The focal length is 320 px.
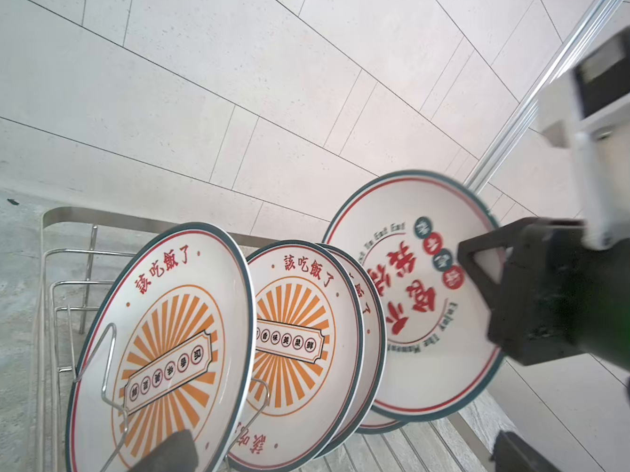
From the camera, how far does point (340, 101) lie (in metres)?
0.545

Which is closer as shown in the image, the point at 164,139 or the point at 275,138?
the point at 164,139

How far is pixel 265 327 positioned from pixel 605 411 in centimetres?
62.0

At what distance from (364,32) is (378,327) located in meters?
0.435

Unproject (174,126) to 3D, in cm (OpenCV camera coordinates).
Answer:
(-19.3, -14.0, 47.5)

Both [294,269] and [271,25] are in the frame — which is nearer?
[294,269]

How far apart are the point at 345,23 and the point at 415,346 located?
1.437ft

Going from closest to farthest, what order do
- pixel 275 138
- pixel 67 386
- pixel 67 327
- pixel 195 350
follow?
pixel 195 350 → pixel 67 386 → pixel 67 327 → pixel 275 138

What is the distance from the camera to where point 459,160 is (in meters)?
0.721

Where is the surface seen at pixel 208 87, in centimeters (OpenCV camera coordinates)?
(-14.3, -18.7, 46.6)

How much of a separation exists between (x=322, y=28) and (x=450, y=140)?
35.5 cm

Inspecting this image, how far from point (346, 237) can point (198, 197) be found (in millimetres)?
309

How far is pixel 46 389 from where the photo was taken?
10.24 inches

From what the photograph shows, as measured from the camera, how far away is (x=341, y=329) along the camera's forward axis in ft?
0.799

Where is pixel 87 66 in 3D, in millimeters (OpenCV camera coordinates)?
(-260, -181, 409)

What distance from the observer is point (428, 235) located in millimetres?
270

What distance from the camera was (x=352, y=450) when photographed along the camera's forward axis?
1.095 ft

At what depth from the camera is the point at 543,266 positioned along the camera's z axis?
0.139 m

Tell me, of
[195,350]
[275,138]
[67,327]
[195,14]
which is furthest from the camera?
[275,138]

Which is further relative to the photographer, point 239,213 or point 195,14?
point 239,213

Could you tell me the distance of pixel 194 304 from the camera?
8.79 inches

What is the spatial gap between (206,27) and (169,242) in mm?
301

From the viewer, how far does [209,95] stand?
0.473 meters
